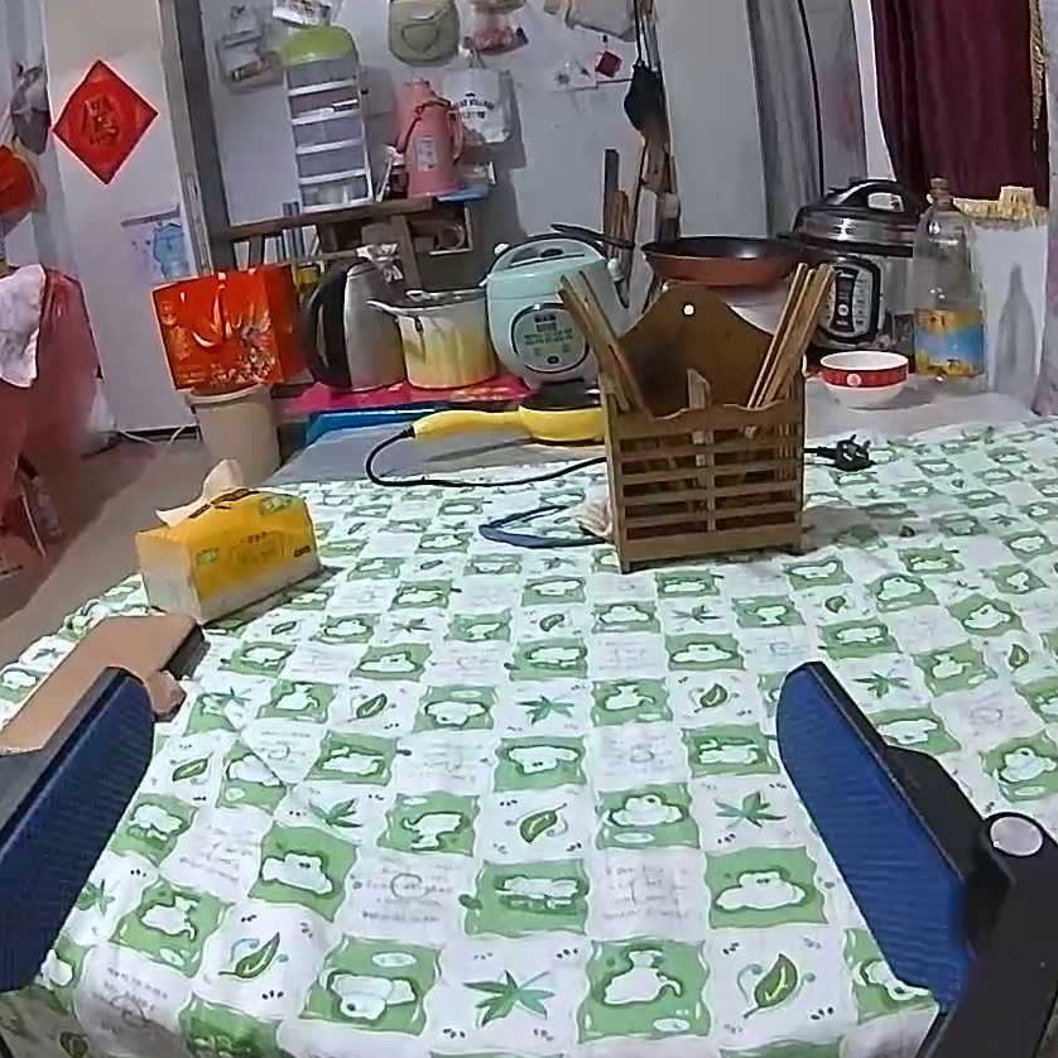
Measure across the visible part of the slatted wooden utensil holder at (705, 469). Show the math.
True size ≈ 20.2 cm
Edge pixels: (697, 288), (720, 556)
Size in pixels = √((720 - 697)² + (556 - 288)²) = 269 px
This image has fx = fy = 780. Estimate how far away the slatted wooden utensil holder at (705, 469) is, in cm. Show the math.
Depth = focal length × true size / size in pixels = 780 × 20.2 / 269 = 58.6 cm
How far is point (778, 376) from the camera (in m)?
0.52
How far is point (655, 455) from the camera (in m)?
0.54
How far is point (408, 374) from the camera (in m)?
1.31
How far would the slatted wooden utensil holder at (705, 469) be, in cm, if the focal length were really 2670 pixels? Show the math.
Depth = focal length × true size / size in pixels = 2670 × 20.2 / 269 = 200.5 cm
